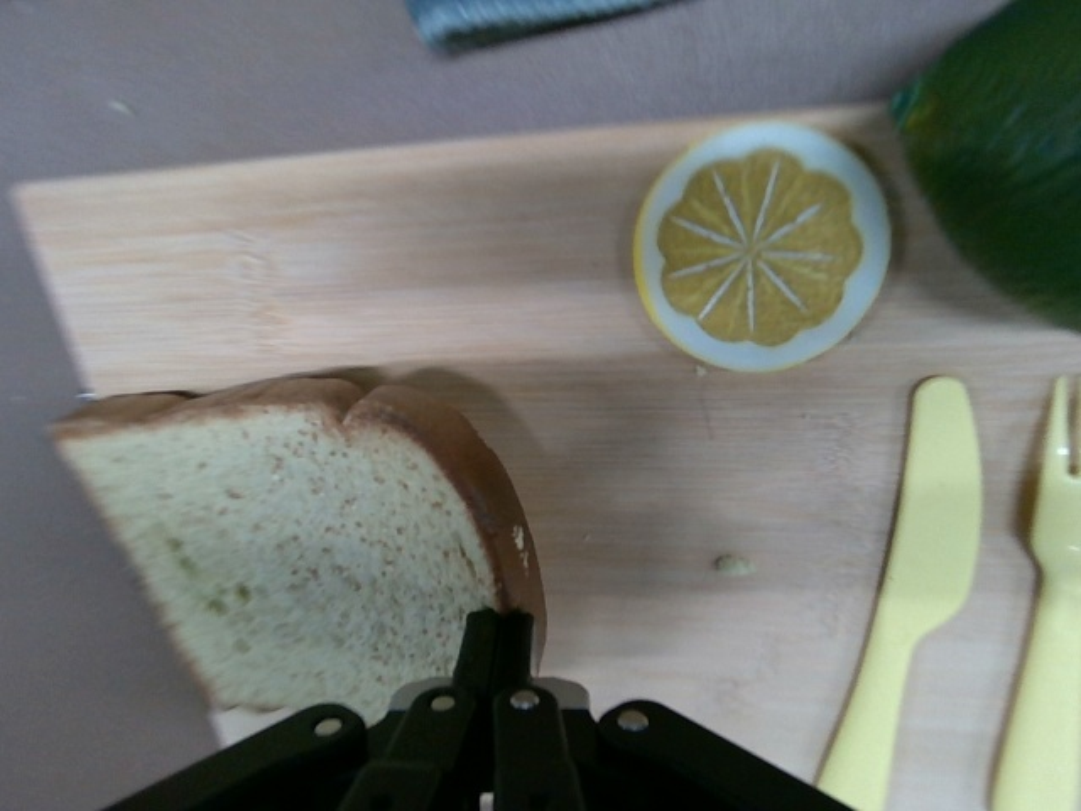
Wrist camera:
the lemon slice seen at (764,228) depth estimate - 15.2 cm
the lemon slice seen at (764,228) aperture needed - 5.8 cm
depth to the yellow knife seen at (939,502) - 17.3 cm
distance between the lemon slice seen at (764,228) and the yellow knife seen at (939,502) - 8.9 cm
